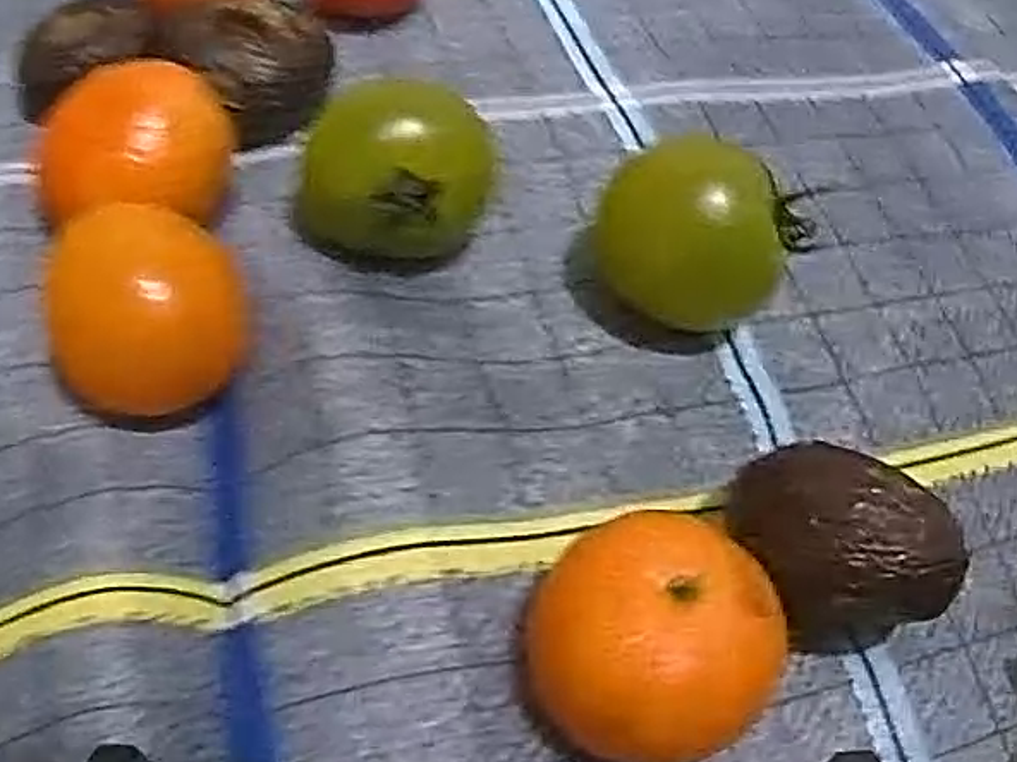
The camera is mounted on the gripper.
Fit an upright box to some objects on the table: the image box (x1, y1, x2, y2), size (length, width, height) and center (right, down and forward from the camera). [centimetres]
- orange fruit: [41, 203, 249, 419], [3.4, 3.0, 2.9], [-6.2, -0.8, 17.5] cm
- green tomato: [593, 134, 806, 333], [3.3, 2.9, 3.2], [3.3, -2.4, 19.4] cm
- green tomato: [295, 81, 495, 261], [3.6, 2.4, 3.1], [-2.1, -3.7, 19.9] cm

